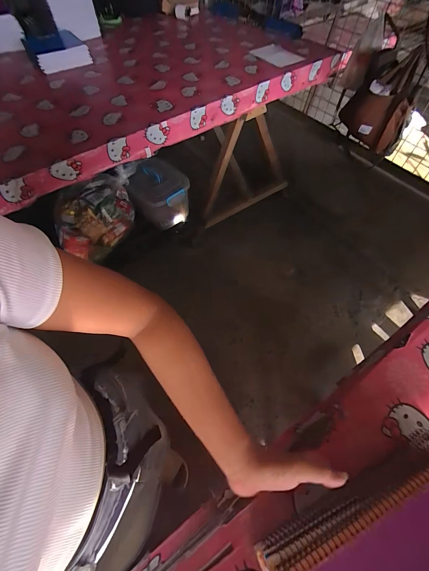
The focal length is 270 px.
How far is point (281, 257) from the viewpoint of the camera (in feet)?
5.535

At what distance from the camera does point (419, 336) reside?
0.498 m

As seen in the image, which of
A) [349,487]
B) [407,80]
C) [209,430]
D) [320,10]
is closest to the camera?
[209,430]

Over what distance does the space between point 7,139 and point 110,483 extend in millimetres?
1005

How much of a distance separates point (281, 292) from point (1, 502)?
1.618 metres

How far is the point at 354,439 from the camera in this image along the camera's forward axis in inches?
16.35

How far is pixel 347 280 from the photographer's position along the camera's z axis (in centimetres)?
171.6

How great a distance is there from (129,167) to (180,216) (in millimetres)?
316

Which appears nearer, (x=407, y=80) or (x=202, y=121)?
(x=202, y=121)

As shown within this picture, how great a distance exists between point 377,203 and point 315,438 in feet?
4.853

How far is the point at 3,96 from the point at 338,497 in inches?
57.33

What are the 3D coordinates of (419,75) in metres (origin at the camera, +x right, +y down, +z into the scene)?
(0.817, -0.843, 1.056)

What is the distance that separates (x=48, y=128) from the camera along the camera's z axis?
881 millimetres

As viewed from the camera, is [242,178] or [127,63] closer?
[127,63]

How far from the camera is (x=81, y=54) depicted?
1.059 metres

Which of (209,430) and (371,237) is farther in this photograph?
(371,237)

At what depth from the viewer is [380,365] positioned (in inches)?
18.42

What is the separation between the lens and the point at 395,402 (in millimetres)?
440

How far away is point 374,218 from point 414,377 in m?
1.332

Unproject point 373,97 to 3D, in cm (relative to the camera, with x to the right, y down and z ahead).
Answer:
(66.4, -79.1, 110.9)

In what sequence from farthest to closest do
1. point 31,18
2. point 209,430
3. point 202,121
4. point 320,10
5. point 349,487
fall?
1. point 320,10
2. point 31,18
3. point 202,121
4. point 349,487
5. point 209,430

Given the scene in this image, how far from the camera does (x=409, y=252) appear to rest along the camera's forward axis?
150.5 cm

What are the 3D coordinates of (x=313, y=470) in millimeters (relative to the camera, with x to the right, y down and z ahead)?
(104, 196, 291)
